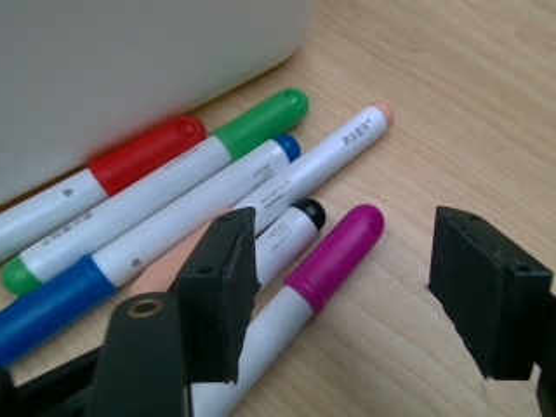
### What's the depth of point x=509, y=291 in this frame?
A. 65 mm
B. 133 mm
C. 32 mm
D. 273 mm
A

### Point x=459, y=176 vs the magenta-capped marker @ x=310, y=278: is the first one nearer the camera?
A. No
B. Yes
A

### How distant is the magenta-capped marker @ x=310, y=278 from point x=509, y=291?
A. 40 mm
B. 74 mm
B

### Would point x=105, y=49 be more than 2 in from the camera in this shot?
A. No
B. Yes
B

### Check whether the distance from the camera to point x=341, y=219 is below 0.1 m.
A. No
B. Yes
A

